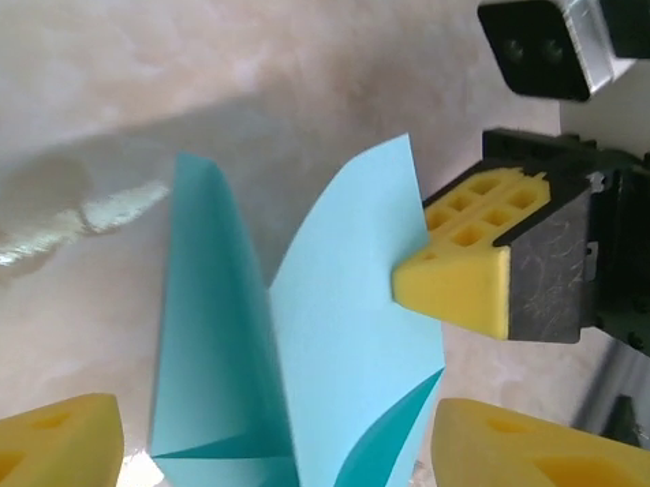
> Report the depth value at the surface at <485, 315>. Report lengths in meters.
0.171 m.
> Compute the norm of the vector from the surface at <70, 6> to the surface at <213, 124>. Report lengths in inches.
2.3 in.
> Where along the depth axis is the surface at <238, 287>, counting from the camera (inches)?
7.3 in.
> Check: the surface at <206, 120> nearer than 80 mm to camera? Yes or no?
No.
